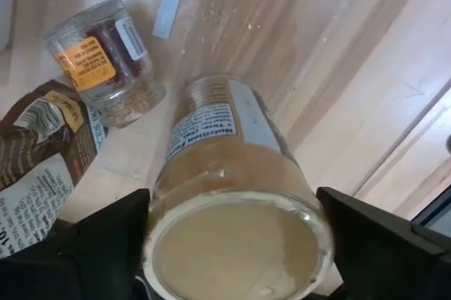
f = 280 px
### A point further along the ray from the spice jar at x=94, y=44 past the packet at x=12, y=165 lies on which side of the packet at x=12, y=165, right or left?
left

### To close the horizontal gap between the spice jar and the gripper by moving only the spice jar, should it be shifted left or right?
right

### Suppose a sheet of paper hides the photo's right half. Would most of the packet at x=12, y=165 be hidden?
no

